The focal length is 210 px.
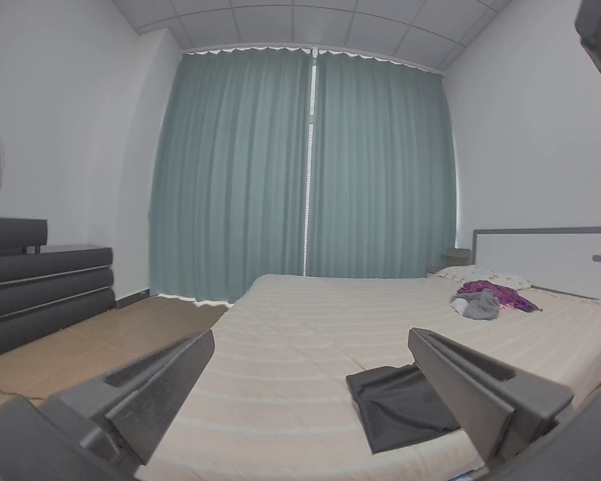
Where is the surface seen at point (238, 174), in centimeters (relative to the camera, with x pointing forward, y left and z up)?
(194.4, 60.0, 63.6)

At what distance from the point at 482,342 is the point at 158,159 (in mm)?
2826

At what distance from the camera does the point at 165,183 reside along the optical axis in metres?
1.943

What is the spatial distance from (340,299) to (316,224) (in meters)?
0.991

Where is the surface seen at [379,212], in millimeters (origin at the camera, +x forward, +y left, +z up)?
(1961, -769, 269)

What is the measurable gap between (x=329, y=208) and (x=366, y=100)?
1.271 meters

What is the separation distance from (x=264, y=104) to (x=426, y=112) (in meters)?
1.827

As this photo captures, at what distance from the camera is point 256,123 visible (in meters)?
1.922

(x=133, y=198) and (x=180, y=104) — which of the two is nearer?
(x=133, y=198)

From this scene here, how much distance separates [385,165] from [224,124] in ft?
5.569

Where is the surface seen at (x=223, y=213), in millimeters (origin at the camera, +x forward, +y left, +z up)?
(1964, 740, 256)

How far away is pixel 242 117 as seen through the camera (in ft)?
6.298

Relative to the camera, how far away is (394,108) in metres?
1.918

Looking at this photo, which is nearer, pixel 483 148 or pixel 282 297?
pixel 282 297

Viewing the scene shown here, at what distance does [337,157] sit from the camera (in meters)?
1.933

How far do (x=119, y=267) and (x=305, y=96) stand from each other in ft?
8.087

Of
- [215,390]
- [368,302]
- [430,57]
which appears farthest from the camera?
[430,57]

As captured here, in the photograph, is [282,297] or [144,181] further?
[144,181]

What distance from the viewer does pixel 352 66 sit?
1904 millimetres

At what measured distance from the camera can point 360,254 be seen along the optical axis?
1.977 meters

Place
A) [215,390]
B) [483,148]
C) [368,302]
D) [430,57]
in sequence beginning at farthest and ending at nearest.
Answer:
[430,57] > [483,148] > [368,302] > [215,390]

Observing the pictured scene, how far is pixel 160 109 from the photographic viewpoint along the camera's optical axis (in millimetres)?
1813

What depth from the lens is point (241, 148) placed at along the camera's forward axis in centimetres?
193.3
